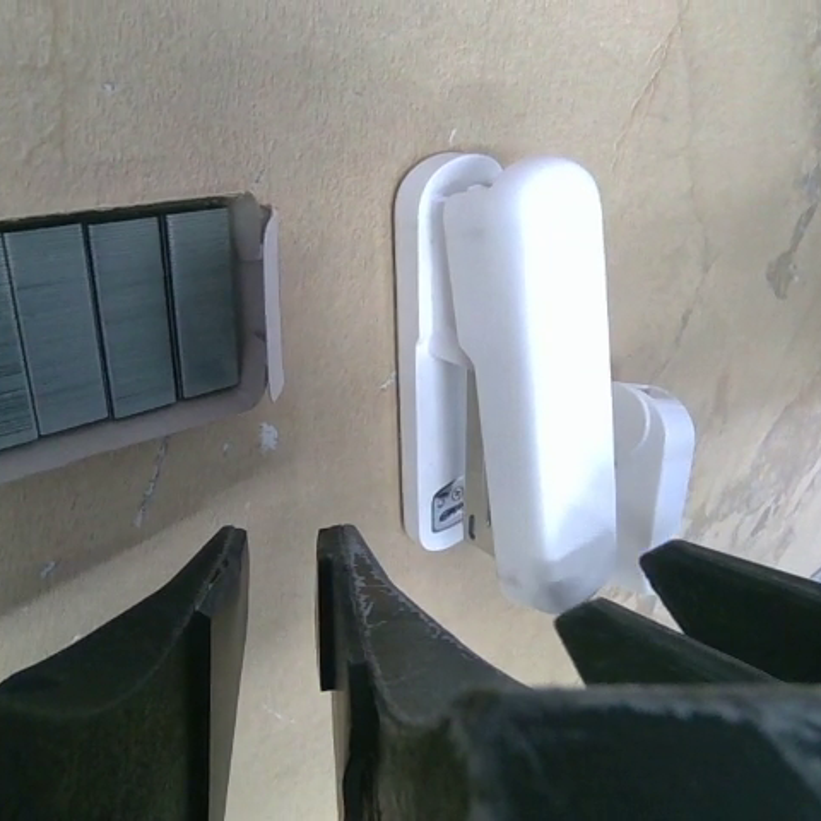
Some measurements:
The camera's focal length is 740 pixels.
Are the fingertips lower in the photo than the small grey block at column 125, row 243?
yes
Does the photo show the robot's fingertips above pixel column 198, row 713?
yes
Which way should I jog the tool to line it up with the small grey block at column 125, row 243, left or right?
left
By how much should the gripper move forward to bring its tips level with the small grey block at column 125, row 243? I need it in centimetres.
2.2 centimetres
